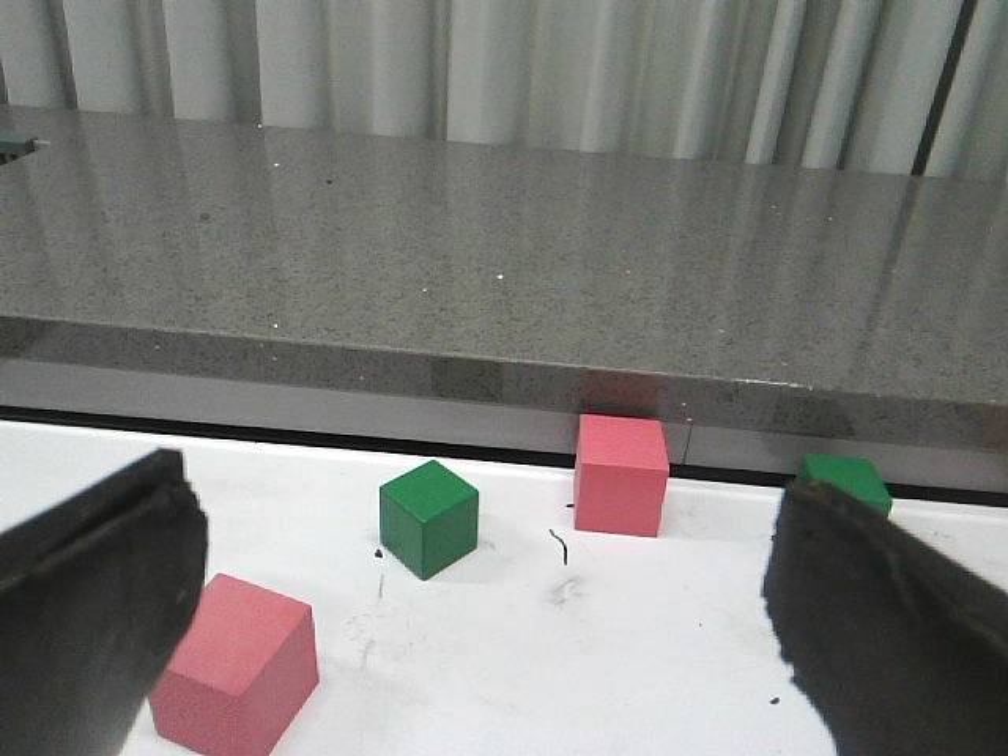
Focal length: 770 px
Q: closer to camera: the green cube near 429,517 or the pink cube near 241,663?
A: the pink cube
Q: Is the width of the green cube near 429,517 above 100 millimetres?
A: no
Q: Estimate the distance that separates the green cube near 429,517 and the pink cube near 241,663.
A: 5.7 inches
